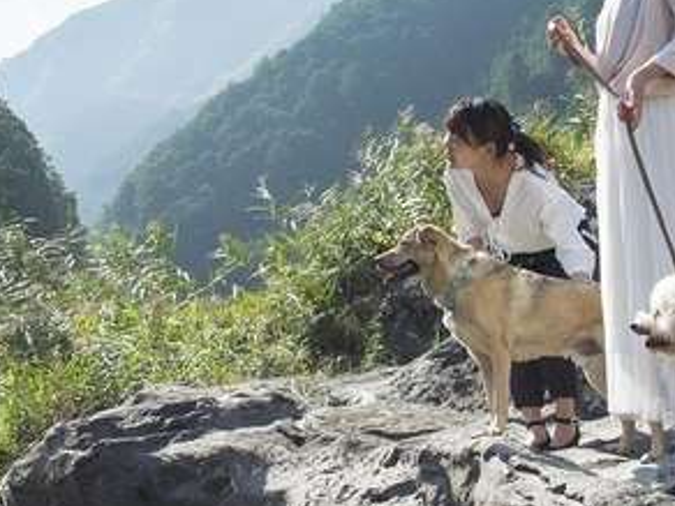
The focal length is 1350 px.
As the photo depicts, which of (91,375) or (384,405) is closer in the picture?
(384,405)

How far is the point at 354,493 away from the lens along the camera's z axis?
7.44m

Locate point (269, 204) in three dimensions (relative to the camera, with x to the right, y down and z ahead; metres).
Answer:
(-0.72, -0.52, 14.32)

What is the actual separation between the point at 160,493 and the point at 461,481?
127 inches

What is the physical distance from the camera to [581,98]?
1436 cm

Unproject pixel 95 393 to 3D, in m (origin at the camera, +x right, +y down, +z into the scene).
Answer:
(-2.01, 1.17, 11.28)

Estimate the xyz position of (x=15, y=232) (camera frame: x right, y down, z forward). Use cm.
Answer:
(-362, -23, 1513)

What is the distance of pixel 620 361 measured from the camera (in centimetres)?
574

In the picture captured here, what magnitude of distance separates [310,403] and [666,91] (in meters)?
4.98

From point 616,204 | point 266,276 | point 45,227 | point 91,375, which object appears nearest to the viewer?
point 616,204

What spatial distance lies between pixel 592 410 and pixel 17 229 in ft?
28.2

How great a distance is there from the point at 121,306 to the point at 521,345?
8.10m

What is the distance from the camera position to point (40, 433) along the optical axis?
1084 cm

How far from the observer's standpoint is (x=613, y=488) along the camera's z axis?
5.43 meters

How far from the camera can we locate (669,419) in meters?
5.65

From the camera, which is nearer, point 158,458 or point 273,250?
point 158,458

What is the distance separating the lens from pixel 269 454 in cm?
877

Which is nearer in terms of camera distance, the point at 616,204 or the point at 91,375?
the point at 616,204

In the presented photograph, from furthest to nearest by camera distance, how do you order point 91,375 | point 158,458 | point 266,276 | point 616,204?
point 266,276 → point 91,375 → point 158,458 → point 616,204

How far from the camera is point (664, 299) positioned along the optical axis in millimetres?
4872

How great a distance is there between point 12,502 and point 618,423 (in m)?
4.46

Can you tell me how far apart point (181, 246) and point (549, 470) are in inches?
2785

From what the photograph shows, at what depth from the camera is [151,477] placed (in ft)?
30.0
